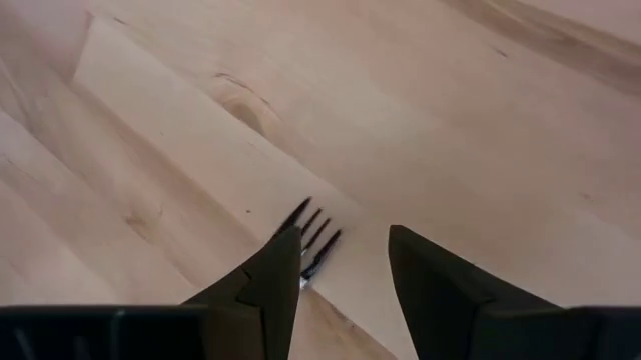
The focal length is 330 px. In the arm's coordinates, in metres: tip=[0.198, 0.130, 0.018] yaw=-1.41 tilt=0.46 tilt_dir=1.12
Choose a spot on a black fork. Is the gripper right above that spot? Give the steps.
Black fork: at (322, 256)
Going straight down, the gripper lands at: (368, 220)
Error right in the picture ≈ -0.020 m
Error up in the picture ≈ -0.018 m
Picture right, in the arm's axes = (cos(yaw), sin(yaw)) = (cos(-1.41), sin(-1.41)) = (0.160, -0.987)
Picture up, in the arm's axes = (-sin(yaw), cos(yaw)) = (0.987, 0.160)
Move = error right × picture right + error up × picture up = -0.020 × (0.160, -0.987) + (-0.018) × (0.987, 0.160) = (-0.021, 0.017) m
Target = tip + move = (0.198, 0.130) + (-0.021, 0.017) = (0.177, 0.147) m
Distance to move = √((-0.021)² + 0.017²) = 0.027 m
Lined up (within 0.02 m)? 0.027 ≥ 0.02, so no
